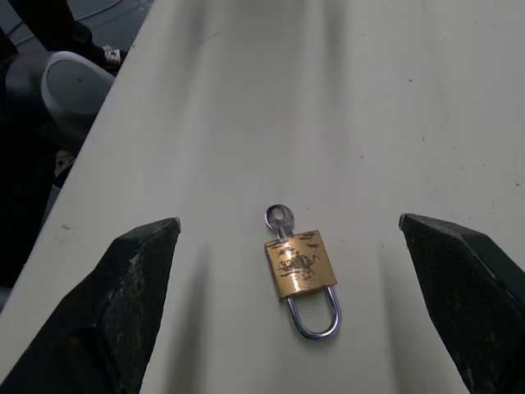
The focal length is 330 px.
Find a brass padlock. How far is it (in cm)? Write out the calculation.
Pixel: (298, 256)
Edges: (280, 204), (324, 338)
Apparent span = √((324 - 280)² + (338 - 204)²) = 141 px
Real span ≈ 5.7 cm
Distance from the camera = focal length · real span / apparent span = 330 · 5.7 / 141 = 13.3 cm
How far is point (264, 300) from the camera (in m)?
0.127
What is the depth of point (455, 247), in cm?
7.5
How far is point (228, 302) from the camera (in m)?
0.128
